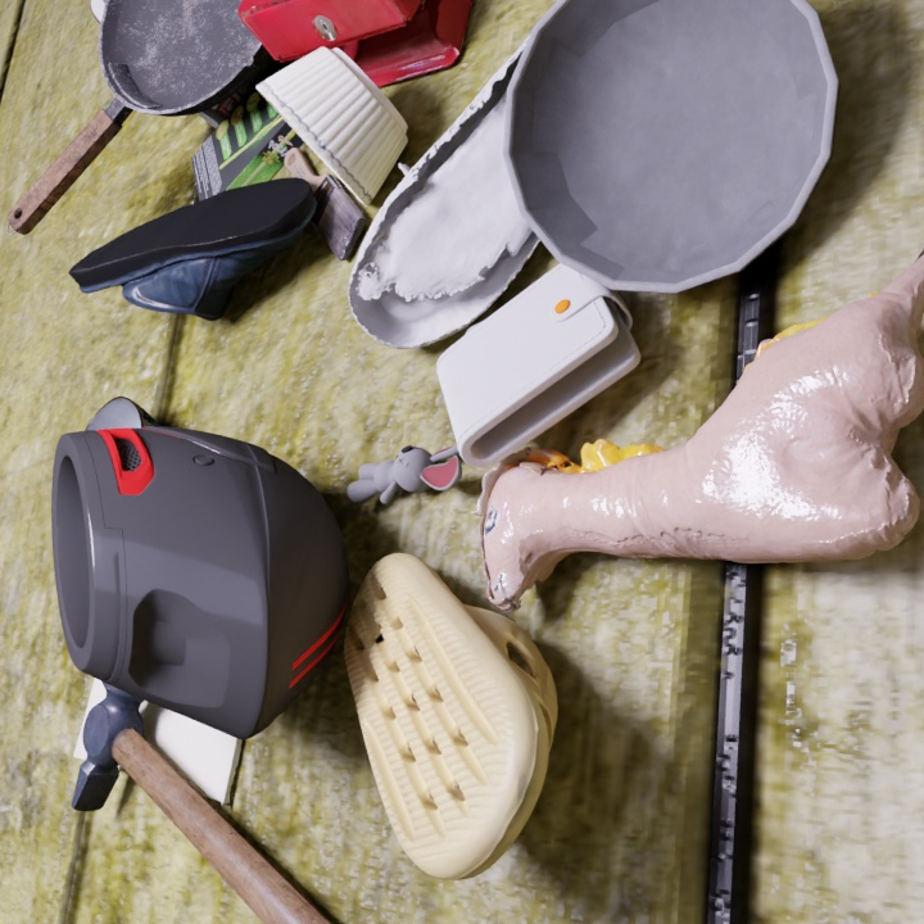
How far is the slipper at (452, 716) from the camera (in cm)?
63.8
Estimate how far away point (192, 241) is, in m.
0.931
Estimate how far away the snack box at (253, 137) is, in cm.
101.1
